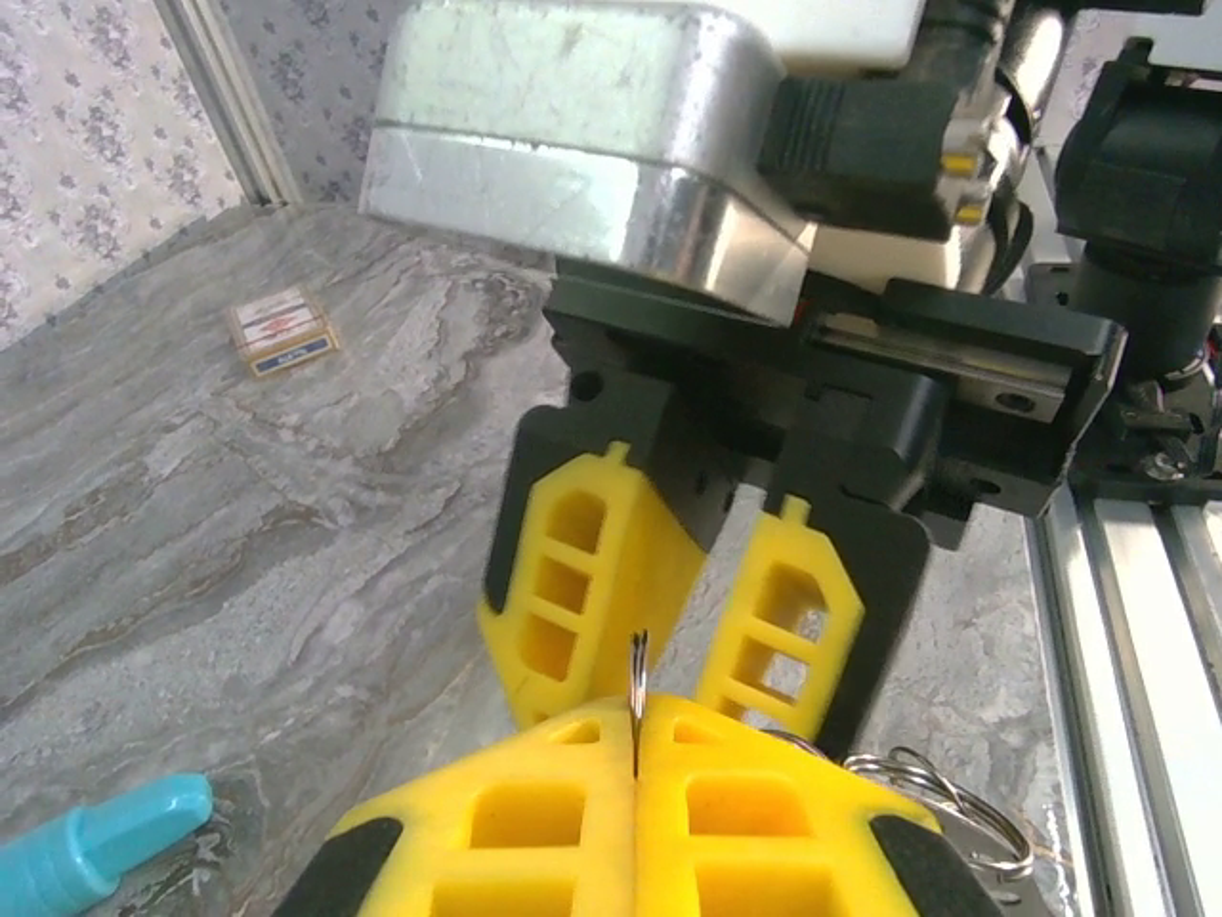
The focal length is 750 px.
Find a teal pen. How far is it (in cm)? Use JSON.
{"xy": [62, 868], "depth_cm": 23.9}
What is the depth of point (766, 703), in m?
0.115
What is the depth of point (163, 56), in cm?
71.6
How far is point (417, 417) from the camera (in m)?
0.443
